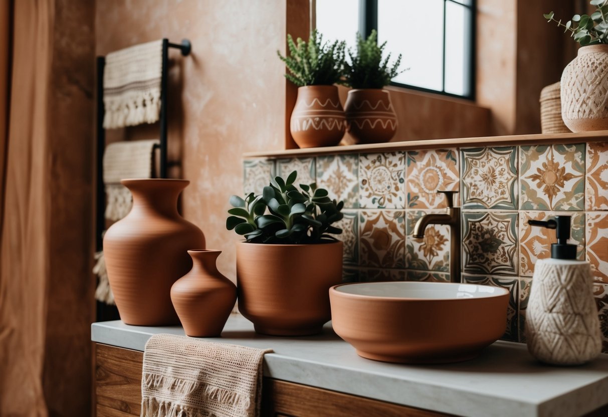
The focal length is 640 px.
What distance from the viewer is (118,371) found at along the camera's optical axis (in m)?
1.35

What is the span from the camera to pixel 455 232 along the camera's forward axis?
1.30 meters

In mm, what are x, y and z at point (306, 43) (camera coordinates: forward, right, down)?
(1611, 5, -416)

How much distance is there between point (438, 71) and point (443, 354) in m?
1.73

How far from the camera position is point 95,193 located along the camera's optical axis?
7.01 feet

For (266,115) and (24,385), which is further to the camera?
(24,385)

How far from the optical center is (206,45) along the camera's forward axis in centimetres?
179

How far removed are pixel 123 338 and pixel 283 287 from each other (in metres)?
0.37

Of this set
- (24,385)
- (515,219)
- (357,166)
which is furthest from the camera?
(24,385)

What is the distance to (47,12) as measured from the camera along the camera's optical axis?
1.98 m

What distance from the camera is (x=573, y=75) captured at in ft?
3.80

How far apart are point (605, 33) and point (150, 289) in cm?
102

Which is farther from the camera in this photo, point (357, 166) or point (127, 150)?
point (127, 150)

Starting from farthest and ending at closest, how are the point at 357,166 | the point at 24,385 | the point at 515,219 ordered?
1. the point at 24,385
2. the point at 357,166
3. the point at 515,219

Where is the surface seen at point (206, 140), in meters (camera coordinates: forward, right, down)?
(1.80, -0.27, -0.19)

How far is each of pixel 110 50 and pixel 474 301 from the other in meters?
1.60

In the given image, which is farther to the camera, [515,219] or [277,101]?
[277,101]

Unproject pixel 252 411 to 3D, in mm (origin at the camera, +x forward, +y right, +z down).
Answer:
(1078, -86, 343)

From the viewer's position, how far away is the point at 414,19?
8.05 feet

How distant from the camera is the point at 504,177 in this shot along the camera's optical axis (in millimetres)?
1262

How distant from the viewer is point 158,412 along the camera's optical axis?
1200mm

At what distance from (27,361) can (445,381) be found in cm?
147

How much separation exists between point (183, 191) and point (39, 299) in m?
0.58
